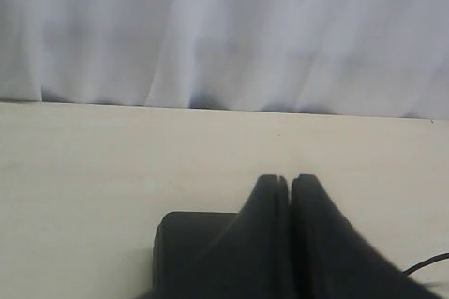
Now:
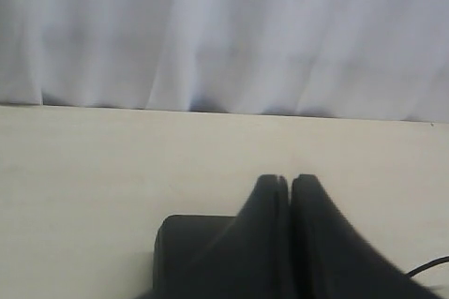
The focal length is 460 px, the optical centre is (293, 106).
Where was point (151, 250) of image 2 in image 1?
[151, 247]
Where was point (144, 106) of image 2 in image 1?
[144, 102]
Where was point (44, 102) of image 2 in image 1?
[44, 99]
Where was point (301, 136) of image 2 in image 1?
[301, 133]
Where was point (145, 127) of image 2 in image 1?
[145, 123]
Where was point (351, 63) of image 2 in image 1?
[350, 59]
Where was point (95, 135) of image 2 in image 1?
[94, 132]
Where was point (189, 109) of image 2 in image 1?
[189, 105]
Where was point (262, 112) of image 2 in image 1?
[262, 109]
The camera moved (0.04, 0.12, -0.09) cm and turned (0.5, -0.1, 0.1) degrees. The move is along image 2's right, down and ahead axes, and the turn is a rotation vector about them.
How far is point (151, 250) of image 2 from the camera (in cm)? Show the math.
Match in image 1: (151, 247)
Lens distortion: small
Without the rotation = (151, 247) rotated by (-0.5, 0.1, -0.1) degrees = (152, 252)
Disparity in y = 252 - 250 = 2 px, too small to triangulate
Depth by eye ≈ 49.3 cm
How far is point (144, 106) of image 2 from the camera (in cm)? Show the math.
Match in image 1: (144, 102)
Lens distortion: small
Without the rotation = (144, 102) rotated by (-0.5, 0.1, -0.1) degrees = (145, 106)
Disparity in x = 145 - 144 = 1 px, too small to triangulate
Depth by eye ≈ 67.4 cm
